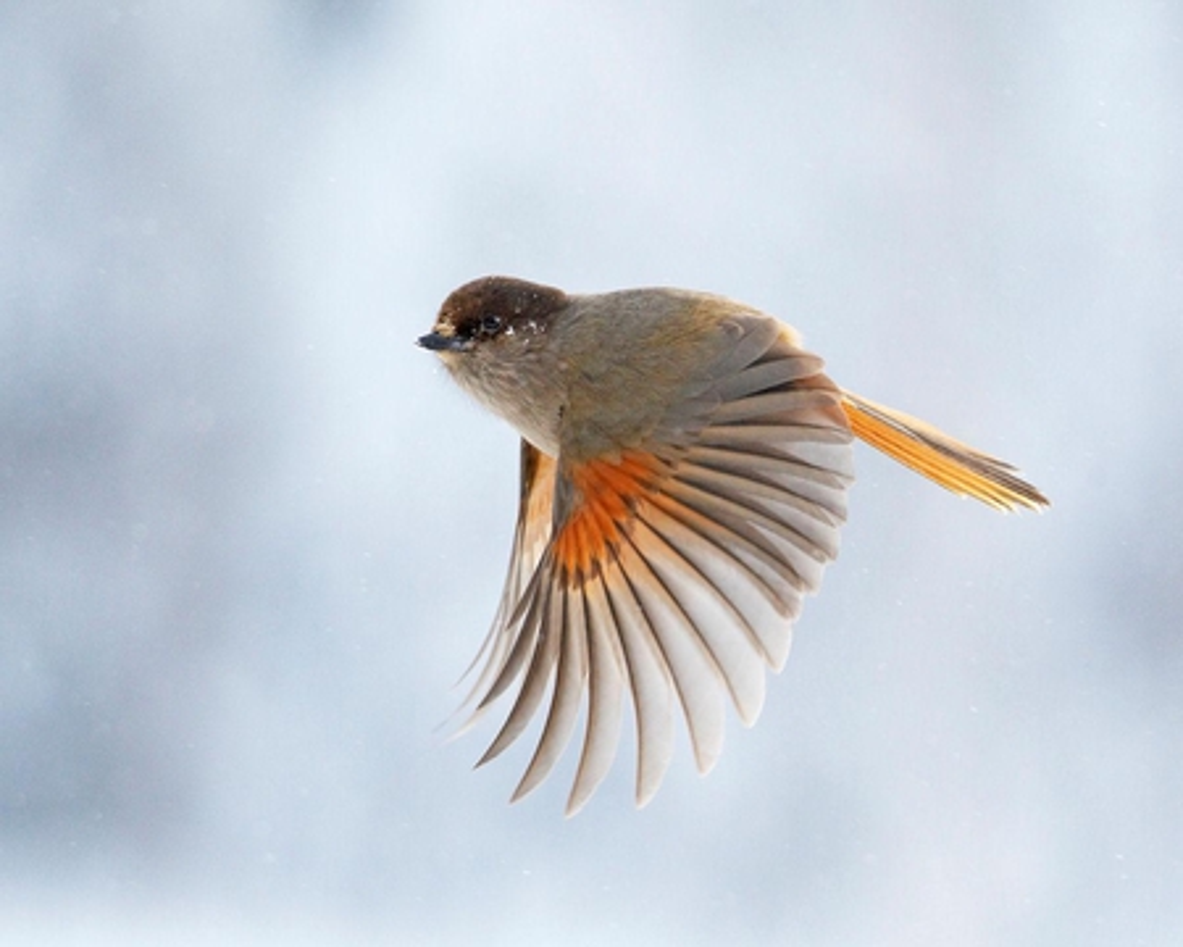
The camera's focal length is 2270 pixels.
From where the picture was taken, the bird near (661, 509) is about 93.2 centimeters away.
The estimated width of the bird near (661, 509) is 22.0 centimeters.
